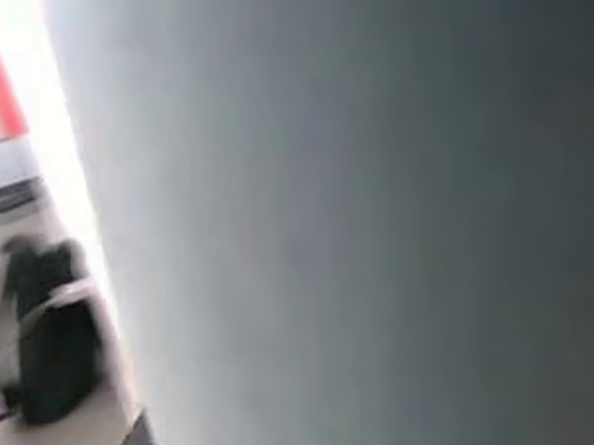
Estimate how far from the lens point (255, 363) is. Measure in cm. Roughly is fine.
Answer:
7 cm
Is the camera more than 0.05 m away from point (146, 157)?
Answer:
yes
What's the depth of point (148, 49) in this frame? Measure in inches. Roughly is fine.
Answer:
3 in
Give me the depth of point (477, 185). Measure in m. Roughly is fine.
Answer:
0.06 m
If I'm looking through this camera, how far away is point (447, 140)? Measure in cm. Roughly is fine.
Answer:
6 cm
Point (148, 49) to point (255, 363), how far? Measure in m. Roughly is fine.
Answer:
0.03 m
